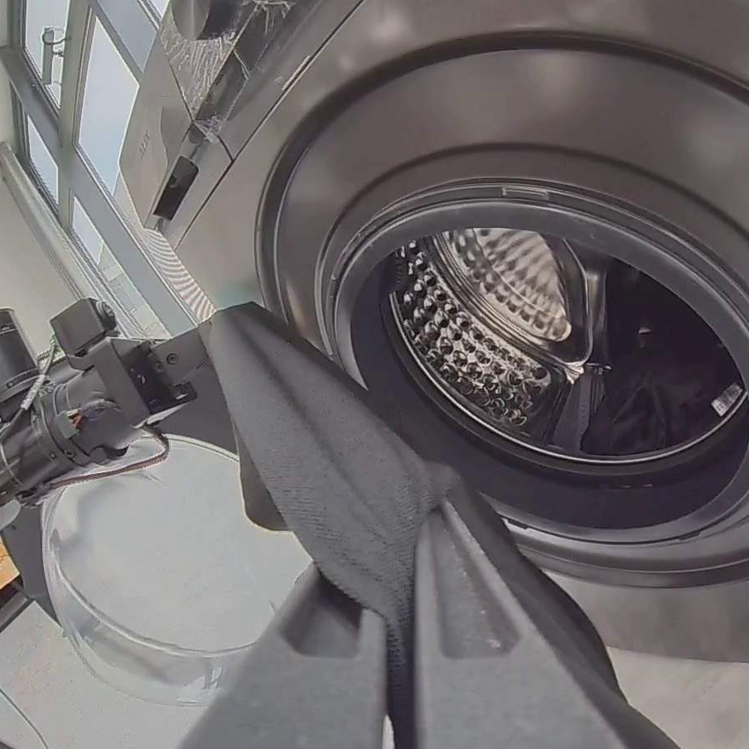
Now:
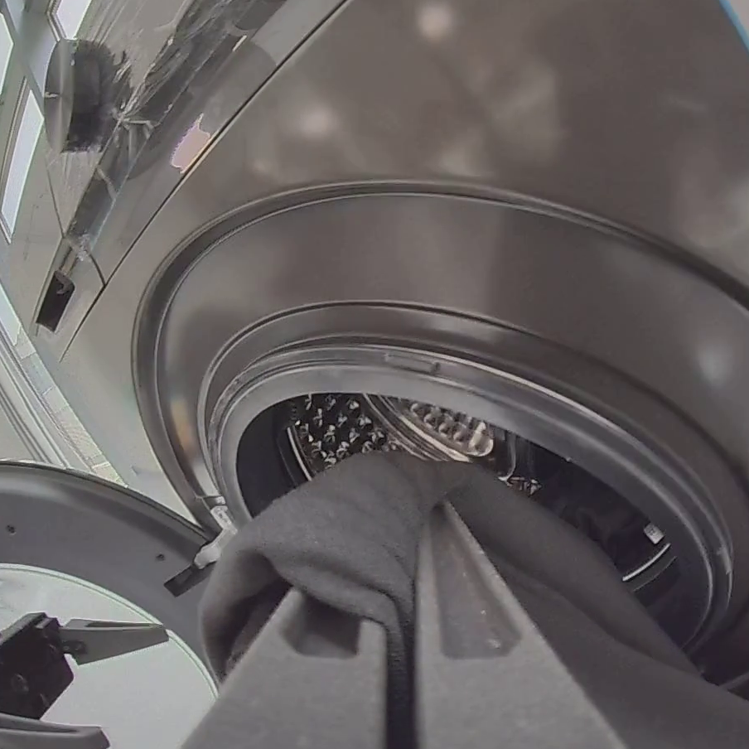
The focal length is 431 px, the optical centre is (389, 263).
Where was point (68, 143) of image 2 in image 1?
[203, 32]
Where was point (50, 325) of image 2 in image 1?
[168, 213]
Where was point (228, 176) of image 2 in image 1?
[363, 42]
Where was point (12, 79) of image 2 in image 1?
[76, 13]
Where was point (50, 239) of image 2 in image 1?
[173, 130]
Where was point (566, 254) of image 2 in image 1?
[655, 91]
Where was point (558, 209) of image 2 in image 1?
[649, 52]
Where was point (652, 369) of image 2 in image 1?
[727, 195]
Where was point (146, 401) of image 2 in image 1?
[265, 270]
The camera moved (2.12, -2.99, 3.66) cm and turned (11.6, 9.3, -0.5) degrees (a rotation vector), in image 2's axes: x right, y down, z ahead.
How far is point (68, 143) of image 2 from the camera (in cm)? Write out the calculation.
Match in image 1: (203, 32)
Lens distortion: too large to triangulate
Depth: about 17.9 cm
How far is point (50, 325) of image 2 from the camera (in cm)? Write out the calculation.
Match in image 1: (168, 213)
Lens distortion: too large to triangulate
Depth: about 32.0 cm
